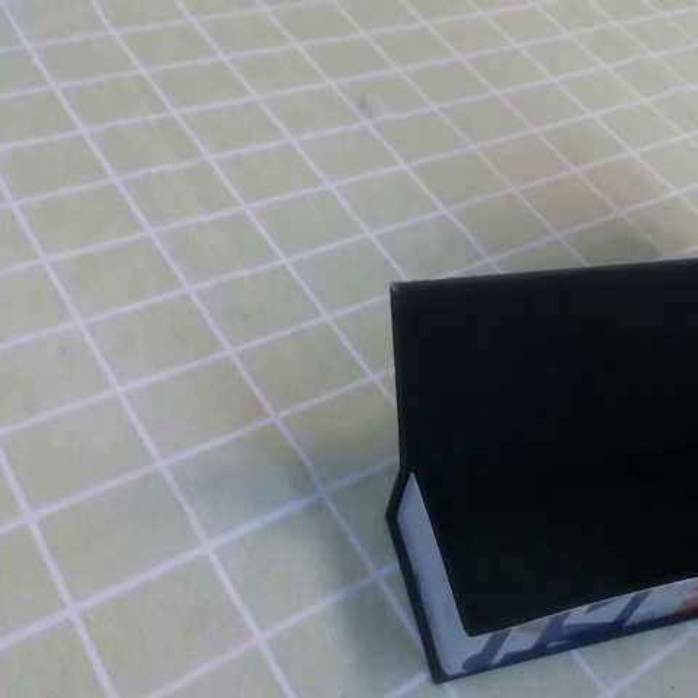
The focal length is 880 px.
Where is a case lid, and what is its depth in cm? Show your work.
Location: (572, 370)
Edge pixels: (584, 269), (600, 462)
Apparent size = sqrt((600 - 584)^2 + (462 - 269)^2) = 194 px
Physical size ≈ 7.3 cm
Depth = focal length * physical size / apparent size = 880 * 7.3 / 194 = 33.1 cm
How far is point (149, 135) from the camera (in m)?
0.458
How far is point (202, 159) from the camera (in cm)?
45.5
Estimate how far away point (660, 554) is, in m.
0.309
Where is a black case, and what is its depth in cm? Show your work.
Location: (580, 406)
Edge pixels: (569, 270), (617, 636)
Apparent size = sqrt((617 - 569)^2 + (636 - 270)^2) = 369 px
Physical size ≈ 13.4 cm
Depth = focal length * physical size / apparent size = 880 * 13.4 / 369 = 32.0 cm
